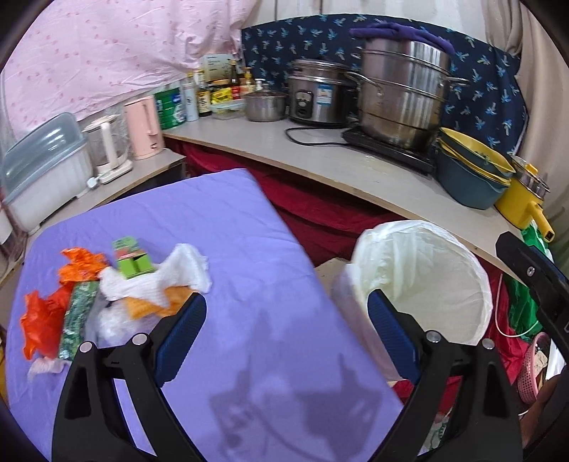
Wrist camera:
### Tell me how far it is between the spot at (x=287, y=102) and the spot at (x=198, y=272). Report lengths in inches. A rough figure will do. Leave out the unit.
30

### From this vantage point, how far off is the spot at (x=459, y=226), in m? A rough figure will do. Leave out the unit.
0.34

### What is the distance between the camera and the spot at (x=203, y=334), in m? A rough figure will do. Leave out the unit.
0.23

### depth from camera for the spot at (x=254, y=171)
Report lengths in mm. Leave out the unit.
644

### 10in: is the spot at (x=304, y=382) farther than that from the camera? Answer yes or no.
no

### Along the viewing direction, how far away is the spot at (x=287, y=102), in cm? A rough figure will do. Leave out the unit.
78

